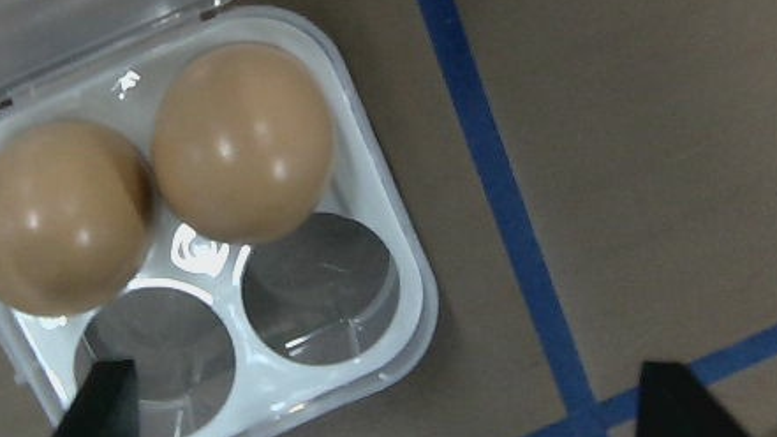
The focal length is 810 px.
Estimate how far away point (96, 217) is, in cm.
16.5
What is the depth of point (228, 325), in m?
0.203
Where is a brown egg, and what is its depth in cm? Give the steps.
Pixel: (59, 214)
Edges: (59, 122), (59, 314)
Size in pixels = 314 − 122 = 192 px
True size ≈ 4.1 cm
Distance = focal length × true size / size in pixels = 810 × 4.1 / 192 = 17.3 cm
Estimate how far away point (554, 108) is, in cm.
23.7
